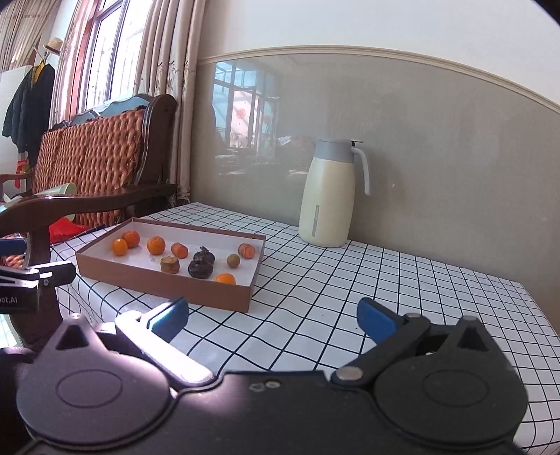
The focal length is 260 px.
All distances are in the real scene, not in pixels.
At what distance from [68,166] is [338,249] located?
1.392 meters

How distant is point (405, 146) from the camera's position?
612mm

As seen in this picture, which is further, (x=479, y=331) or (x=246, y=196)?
(x=246, y=196)

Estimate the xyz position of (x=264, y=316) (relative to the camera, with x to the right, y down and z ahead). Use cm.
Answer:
(-1.4, 11.6, 37.4)

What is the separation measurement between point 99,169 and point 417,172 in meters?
1.140

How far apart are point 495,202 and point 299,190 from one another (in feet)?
1.969

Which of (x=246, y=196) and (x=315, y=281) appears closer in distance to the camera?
(x=315, y=281)

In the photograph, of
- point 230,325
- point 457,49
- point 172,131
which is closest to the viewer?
point 230,325

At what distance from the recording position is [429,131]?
568 mm

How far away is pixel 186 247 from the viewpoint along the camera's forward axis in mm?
512

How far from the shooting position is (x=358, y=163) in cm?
65.1

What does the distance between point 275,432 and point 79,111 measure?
2.427 m

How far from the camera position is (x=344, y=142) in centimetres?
57.2

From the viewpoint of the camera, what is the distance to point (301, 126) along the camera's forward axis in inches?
28.69

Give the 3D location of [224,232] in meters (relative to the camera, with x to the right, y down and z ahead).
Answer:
(-0.108, -0.010, 0.560)

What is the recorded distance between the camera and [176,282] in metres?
0.367

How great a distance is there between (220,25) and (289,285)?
976mm

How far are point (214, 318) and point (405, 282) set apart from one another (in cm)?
39.5

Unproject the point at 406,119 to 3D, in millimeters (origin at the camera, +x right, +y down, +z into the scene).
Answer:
(357, -318, 589)

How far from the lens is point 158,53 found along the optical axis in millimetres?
785

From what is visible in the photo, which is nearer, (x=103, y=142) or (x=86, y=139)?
(x=103, y=142)

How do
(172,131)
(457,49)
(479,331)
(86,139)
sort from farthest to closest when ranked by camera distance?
(86,139)
(172,131)
(457,49)
(479,331)

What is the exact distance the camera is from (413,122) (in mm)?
581
